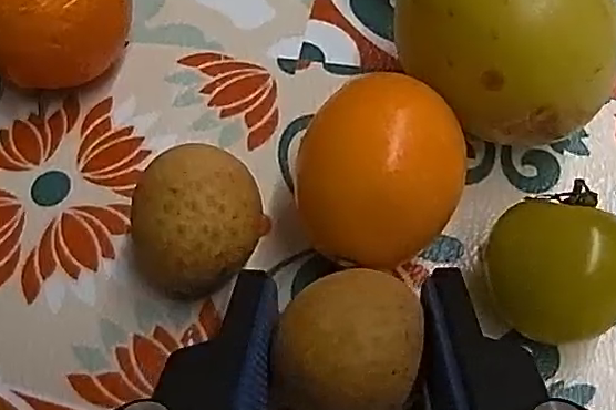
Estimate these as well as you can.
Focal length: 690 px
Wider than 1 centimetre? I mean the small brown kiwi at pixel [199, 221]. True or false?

true

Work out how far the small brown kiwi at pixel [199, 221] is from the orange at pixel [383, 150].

3.5 centimetres

